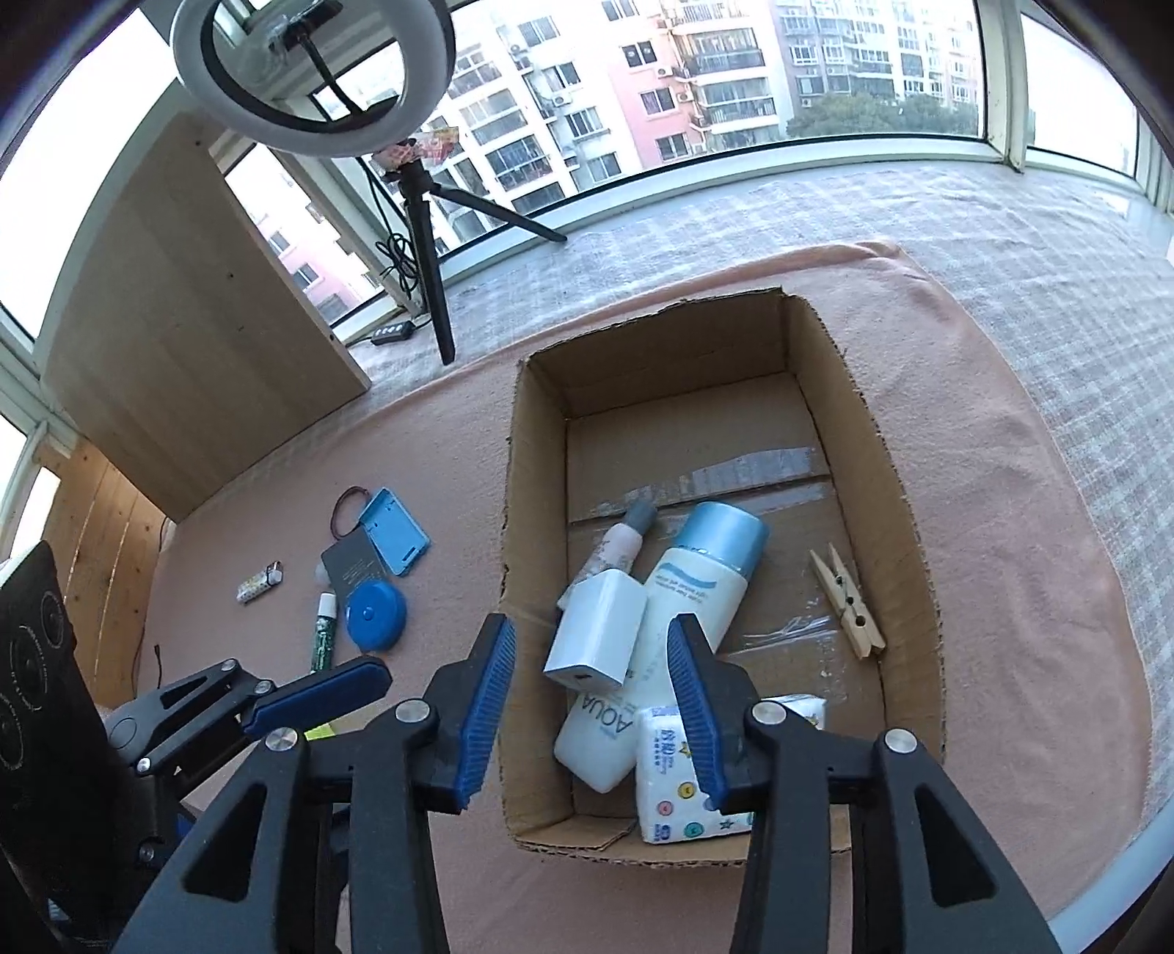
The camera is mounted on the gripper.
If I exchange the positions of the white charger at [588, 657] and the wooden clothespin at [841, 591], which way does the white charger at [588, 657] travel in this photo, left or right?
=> right
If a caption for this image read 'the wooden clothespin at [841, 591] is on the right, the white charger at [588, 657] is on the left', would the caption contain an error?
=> no
